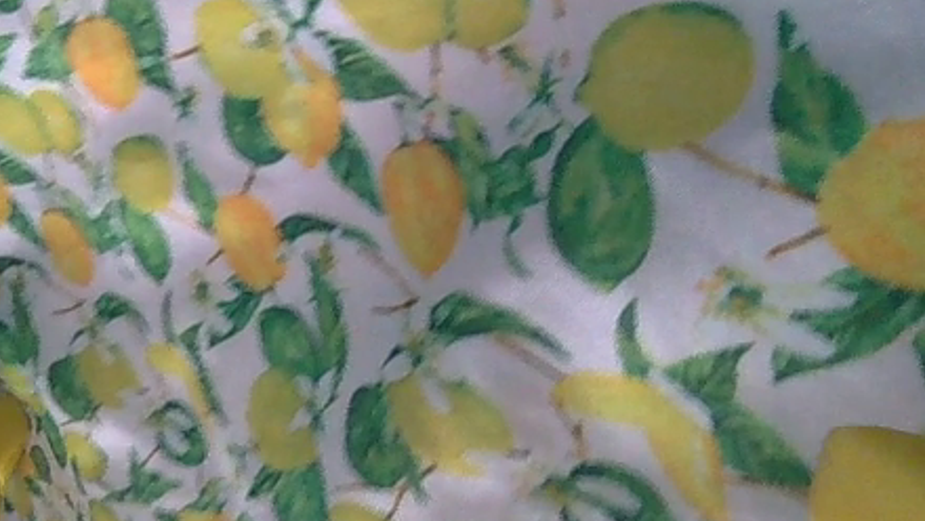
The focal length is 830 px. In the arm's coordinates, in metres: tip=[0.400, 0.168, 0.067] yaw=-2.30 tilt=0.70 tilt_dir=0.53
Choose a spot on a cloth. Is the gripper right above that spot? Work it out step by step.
Cloth: at (455, 103)
Spot straight below the gripper: (601, 314)
Gap right in the picture ≈ -0.028 m
Gap up in the picture ≈ 0.031 m
Picture right, in the arm's axes = (cos(yaw), sin(yaw)) = (cos(-2.30), sin(-2.30)) = (-0.666, -0.746)
Picture up, in the arm's axes = (-sin(yaw), cos(yaw)) = (0.746, -0.666)
Move = gap right × picture right + gap up × picture up = -0.028 × (-0.666, -0.746) + 0.031 × (0.746, -0.666) = (0.042, 0.000) m
Target = tip + move = (0.400, 0.168) + (0.042, 0.000) = (0.442, 0.168) m
Length of the move = √(0.042² + 0.000²) = 0.042 m
Lined up (within 0.02 m)? 0.042 ≥ 0.02, so no
